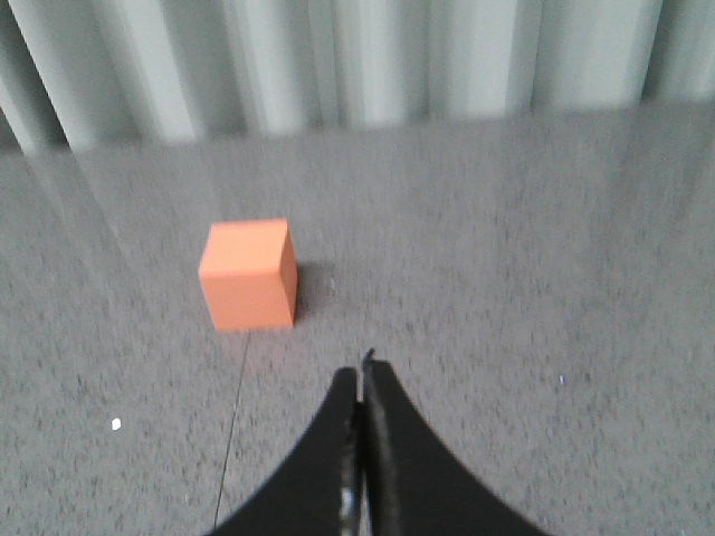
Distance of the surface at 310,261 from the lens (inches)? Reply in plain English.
19.1 inches or so.
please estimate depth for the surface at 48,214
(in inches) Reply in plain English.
It's 22.8 inches away.
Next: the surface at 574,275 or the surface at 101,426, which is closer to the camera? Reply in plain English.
The surface at 101,426 is in front.
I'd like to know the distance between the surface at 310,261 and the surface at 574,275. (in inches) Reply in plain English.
They're about 8.7 inches apart.
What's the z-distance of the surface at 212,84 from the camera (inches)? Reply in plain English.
26.7 inches from the camera.
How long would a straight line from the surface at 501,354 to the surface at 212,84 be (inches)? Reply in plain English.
They're about 19.2 inches apart.
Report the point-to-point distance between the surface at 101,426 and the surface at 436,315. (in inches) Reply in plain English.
Best guess: 9.7 inches.
